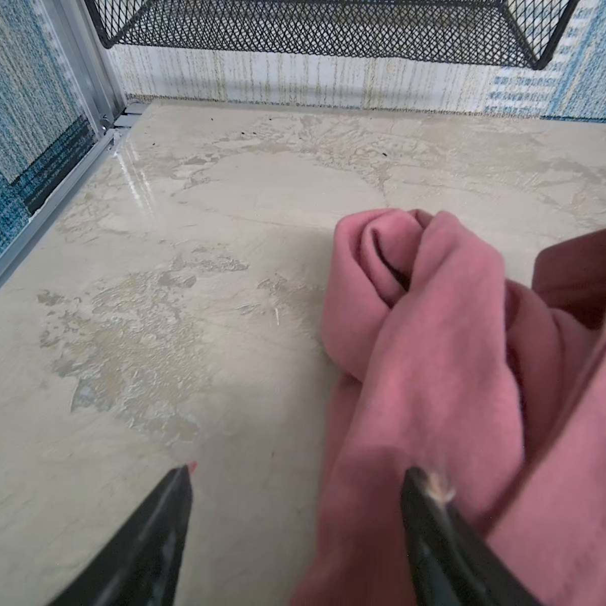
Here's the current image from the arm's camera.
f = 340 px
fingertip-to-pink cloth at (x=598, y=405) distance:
7.9 cm
